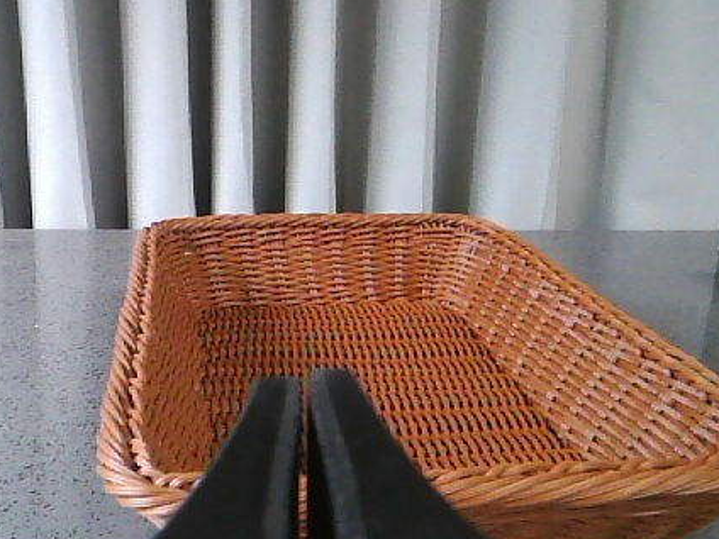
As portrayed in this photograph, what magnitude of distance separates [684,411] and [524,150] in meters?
0.464

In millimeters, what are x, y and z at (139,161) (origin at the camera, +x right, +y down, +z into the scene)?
(-204, -100, 759)

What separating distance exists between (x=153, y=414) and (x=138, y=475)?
0.069 m

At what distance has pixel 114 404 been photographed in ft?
0.972

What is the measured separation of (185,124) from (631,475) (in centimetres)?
57.8

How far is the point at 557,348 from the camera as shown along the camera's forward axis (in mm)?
440

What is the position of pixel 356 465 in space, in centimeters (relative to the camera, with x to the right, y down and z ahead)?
(0.0, 2.0, 8.6)

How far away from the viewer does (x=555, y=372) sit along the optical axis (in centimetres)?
43.2

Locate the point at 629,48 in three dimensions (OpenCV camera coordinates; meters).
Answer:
(0.251, -0.206, 0.779)

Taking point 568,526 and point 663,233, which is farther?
point 663,233

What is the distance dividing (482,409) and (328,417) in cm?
33.7

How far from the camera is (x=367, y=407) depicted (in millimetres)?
102

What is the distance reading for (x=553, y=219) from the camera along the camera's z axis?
0.813 metres

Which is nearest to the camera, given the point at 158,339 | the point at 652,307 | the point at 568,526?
the point at 568,526

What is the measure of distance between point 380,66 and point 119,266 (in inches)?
11.58

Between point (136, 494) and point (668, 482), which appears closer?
point (136, 494)

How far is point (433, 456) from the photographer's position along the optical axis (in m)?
0.381

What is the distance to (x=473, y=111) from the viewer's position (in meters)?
0.783

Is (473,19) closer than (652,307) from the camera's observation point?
No

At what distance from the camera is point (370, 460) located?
0.289 ft

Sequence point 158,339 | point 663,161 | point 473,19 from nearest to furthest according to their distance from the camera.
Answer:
point 158,339, point 473,19, point 663,161

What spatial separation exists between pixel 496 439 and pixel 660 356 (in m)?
0.083

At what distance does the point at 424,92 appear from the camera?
0.748m
